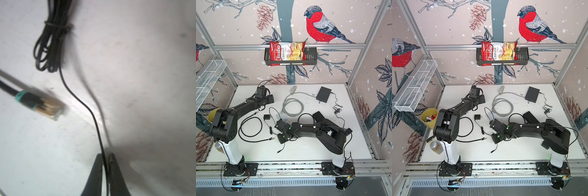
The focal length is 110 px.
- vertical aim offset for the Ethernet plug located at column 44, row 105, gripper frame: up by 1.5 inches
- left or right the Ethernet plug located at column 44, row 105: left
